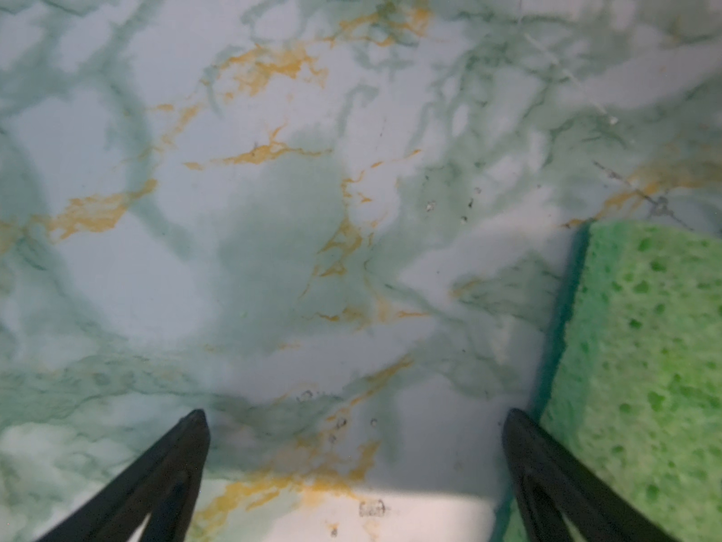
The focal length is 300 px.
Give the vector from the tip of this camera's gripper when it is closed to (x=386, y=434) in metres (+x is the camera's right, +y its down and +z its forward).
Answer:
(0.011, 0.005, 0.006)

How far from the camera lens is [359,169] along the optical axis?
8.9 cm

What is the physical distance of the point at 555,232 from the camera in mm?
92

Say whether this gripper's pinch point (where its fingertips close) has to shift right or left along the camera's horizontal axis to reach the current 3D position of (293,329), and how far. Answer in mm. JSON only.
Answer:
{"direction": "left", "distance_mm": 18}

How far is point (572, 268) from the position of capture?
0.308ft

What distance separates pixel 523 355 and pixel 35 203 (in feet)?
0.522

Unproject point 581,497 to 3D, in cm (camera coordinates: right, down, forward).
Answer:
(4.6, 4.4, 6.7)

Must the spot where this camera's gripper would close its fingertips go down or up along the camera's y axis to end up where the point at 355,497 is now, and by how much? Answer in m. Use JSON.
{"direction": "down", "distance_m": 0.026}

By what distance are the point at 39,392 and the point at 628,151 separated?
19.8 centimetres

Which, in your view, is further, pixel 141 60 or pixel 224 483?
pixel 224 483

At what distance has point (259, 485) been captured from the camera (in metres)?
0.106

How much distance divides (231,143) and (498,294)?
92 millimetres

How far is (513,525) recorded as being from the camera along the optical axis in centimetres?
10.6

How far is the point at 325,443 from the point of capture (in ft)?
0.340

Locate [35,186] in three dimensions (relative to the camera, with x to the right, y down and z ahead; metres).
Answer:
(-0.101, -0.025, 0.090)

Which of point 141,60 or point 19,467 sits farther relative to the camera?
point 19,467

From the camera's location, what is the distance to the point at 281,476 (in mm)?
105

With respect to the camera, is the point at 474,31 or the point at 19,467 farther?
the point at 19,467

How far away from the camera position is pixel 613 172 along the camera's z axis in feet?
0.293

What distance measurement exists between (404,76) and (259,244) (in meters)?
0.063

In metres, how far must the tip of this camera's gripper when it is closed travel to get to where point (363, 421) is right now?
0.007

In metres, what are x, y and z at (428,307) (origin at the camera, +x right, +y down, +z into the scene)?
(0.021, 0.010, 0.096)

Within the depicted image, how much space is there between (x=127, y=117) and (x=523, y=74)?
117mm

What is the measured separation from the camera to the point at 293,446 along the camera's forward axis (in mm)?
104

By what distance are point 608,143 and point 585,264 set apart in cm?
3.3
